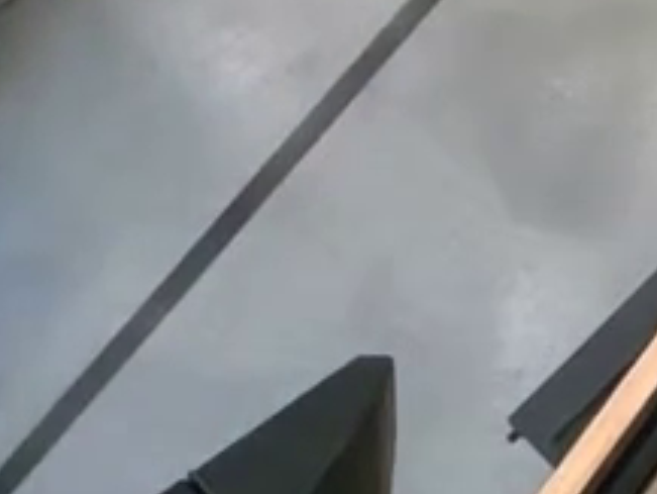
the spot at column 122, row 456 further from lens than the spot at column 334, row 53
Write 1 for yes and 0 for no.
0
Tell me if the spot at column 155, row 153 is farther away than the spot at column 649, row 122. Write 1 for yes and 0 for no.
1
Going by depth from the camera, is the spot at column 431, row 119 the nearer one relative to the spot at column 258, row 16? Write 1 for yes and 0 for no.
1
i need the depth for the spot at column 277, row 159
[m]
2.09 meters
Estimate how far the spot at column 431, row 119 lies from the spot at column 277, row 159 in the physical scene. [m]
0.35 meters
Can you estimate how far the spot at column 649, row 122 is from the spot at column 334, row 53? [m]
0.78 meters
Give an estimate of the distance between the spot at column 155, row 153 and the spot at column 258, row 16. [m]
0.41 meters
